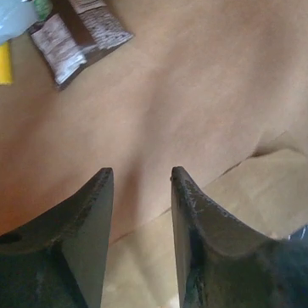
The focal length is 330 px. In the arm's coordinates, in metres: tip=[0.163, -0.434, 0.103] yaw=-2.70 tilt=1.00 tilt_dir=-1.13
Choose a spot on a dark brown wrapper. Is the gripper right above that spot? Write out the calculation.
Dark brown wrapper: pixel (67, 24)
Where the gripper would land: (146, 174)
Offset right in the image ≈ -0.054 m
Offset up in the image ≈ 0.099 m
Image right, in the arm's axes = (cos(yaw), sin(yaw)) = (cos(-2.70), sin(-2.70)) = (-0.904, -0.427)
Image up, in the arm's axes = (-sin(yaw), cos(yaw)) = (0.427, -0.904)
Move = offset right × image right + offset up × image up = -0.054 × (-0.904, -0.427) + 0.099 × (0.427, -0.904) = (0.091, -0.066) m
New position = tip + move = (0.163, -0.434) + (0.091, -0.066) = (0.254, -0.500) m
Distance to move = √(0.091² + (-0.066)²) = 0.112 m
Lined up (within 0.02 m)? 0.112 ≥ 0.02, so no
